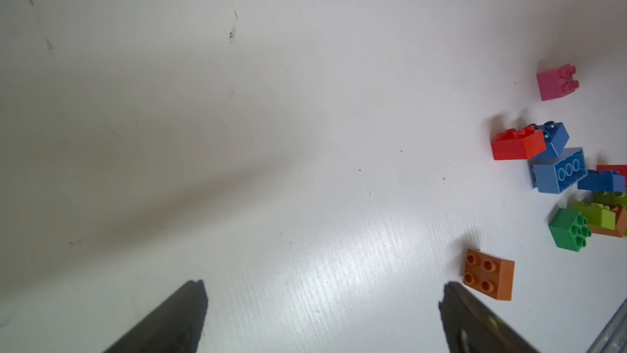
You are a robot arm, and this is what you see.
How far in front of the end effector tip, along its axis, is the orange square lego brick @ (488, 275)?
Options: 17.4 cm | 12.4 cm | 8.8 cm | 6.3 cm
8.8 cm
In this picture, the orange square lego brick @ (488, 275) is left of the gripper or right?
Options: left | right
right
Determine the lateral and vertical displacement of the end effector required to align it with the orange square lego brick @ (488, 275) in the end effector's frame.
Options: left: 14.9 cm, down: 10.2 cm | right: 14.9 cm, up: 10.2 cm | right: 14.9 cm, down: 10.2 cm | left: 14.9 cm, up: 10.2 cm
right: 14.9 cm, down: 10.2 cm
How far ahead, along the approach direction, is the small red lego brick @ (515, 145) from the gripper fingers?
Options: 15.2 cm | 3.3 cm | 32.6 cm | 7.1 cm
15.2 cm
